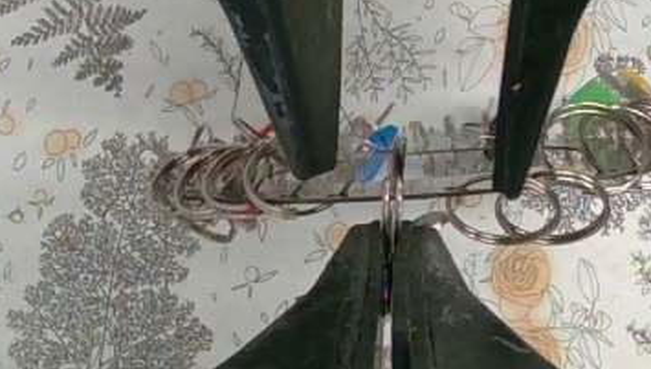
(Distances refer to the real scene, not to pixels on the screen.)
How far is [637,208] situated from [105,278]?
0.784 ft

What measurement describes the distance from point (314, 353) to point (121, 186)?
292mm

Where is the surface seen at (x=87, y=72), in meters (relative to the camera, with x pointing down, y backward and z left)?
(-0.050, -0.363, 0.105)

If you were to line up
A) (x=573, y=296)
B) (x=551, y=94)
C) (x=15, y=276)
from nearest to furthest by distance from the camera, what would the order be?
1. (x=551, y=94)
2. (x=573, y=296)
3. (x=15, y=276)

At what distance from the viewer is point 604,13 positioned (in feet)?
1.117

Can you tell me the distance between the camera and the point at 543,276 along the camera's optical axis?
1.135 ft

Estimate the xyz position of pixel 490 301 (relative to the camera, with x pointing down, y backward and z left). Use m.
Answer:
(0.052, -0.349, -0.074)

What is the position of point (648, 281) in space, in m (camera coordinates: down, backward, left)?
(0.044, -0.342, -0.145)

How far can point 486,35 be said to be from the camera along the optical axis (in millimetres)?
346

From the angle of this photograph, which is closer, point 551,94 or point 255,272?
point 551,94

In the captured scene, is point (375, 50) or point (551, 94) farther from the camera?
point (375, 50)

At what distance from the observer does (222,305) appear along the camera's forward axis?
14.15 inches

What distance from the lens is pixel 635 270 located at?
34.2 centimetres

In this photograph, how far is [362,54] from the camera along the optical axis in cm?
35.1

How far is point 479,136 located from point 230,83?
0.373 feet

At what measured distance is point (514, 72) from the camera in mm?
110

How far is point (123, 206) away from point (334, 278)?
0.267 m

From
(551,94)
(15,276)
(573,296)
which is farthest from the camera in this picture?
(15,276)

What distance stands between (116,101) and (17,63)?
0.048 metres

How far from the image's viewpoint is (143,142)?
36.1 centimetres

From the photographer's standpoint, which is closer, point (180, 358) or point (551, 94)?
point (551, 94)

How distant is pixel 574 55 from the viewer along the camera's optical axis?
0.342 m

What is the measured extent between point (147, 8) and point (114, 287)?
125 mm
